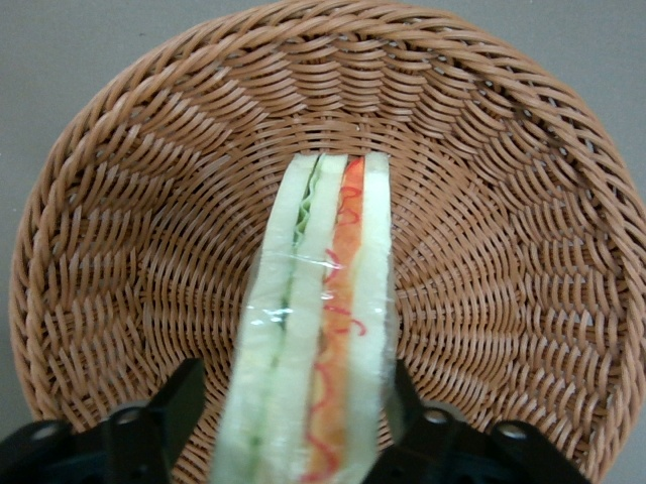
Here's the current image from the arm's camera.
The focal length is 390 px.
The sandwich at (318, 333) — depth (millimetres)? Roughly is fine.

134

Which of the basket at (122, 253) or point (629, 347) is the shorter distance from the camera?

point (629, 347)

distance from camera to point (234, 387) (millimetres)? Roughly is fine.

126

Point (277, 160) vs point (288, 451): is the first one nearer the camera? Return a boolean.

false

Quick one: depth of point (168, 206) (millimetres)? Roughly is fine.

208

Depth of point (76, 422) from the viewer (millimetres)? Roughly is fine.

192

What is the distance between the basket at (122, 253) and the sandwich at (318, 333), measured point to point (millimetres)? Roughly is fine.

128

